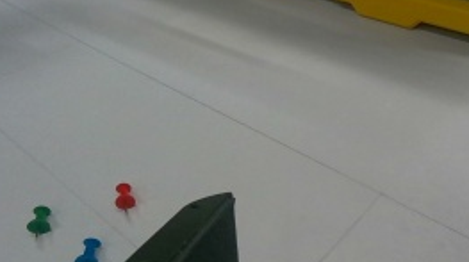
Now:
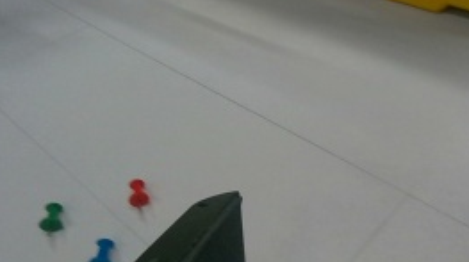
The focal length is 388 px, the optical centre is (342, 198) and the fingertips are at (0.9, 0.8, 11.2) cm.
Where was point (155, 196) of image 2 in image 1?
[141, 199]
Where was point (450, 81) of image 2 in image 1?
[421, 91]
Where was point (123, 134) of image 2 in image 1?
[111, 142]
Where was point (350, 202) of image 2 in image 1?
[326, 201]
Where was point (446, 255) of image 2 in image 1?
[416, 248]
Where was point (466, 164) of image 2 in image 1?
[436, 166]
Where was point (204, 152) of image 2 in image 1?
[189, 157]
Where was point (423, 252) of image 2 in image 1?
[394, 245]
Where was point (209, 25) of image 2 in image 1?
[195, 41]
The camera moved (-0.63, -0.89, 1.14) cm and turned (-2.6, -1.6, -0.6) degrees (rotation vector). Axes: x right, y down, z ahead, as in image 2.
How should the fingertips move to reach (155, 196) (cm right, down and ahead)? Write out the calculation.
Match in image 1: (141, 199)
Lens distortion: small
Without the rotation = (141, 199) rotated by (2.6, 1.6, 0.6) degrees = (154, 179)
Shift in y = 179 − 196 = -17 px
Pixels from centre = 179 − 198 = -19 px
Depth = (focal length × move down − pixels from centre × move ahead) ÷ shift = (388 × (-0.89) − (-19) × 1.14) ÷ (-17) = (-345.32 − (-21.66)) ÷ (-17) = -323.66 ÷ (-17) = 19.0 cm
Right of the camera = (x − centre x) × depth ÷ focal length = (155 − 342) × 19.0 ÷ 388 = -9.2 cm
Down from the camera = (y − centre y) × depth ÷ focal length = (196 − 198) × 19.0 ÷ 388 = -0.1 cm
Offset = (right, down, depth) − fingertips = (-9.2, -0.1, 19.0) − (0.9, 0.8, 11.2) = (-10.1, -0.9, 7.8) cm
If I closed now, would that point be between the fingertips? no
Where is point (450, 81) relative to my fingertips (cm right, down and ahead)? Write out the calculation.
Match in image 1: (421, 91)
Lens distortion: small
Without the rotation = (421, 91) rotated by (2.6, 1.6, 0.6) degrees = (435, 72)
Shift in x = 435 − 450 = -15 px
Pixels from centre = 435 − 342 = 93 px
Depth = (focal length × move right − pixels from centre × move ahead) ÷ shift = (388 × (-0.63) − 93 × 1.14) ÷ (-15) = (-244.44 − 106.02) ÷ (-15) = -350.46 ÷ (-15) = 23.4 cm
Right of the camera = (x − centre x) × depth ÷ focal length = (450 − 342) × 23.4 ÷ 388 = 6.5 cm
Down from the camera = (y − centre y) × depth ÷ focal length = (81 − 198) × 23.4 ÷ 388 = -7.1 cm
Offset = (right, down, depth) − fingertips = (6.5, -7.1, 23.4) − (0.9, 0.8, 11.2) = (5.6, -7.9, 12.2) cm
If I closed now, would that point be between the fingertips? no
